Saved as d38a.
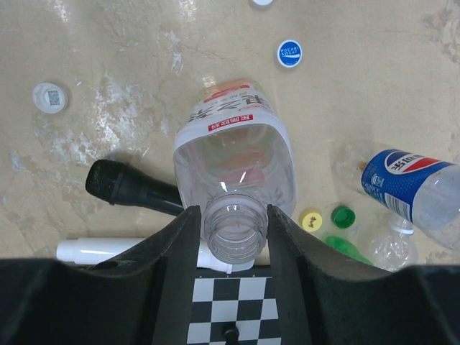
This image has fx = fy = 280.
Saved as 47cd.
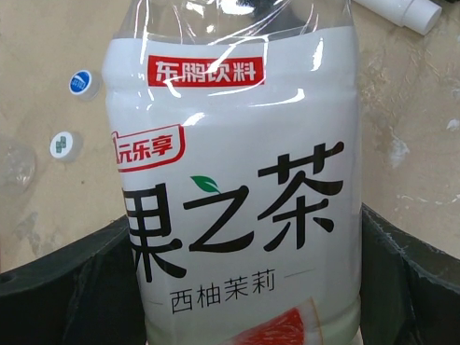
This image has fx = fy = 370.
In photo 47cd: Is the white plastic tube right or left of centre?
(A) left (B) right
B
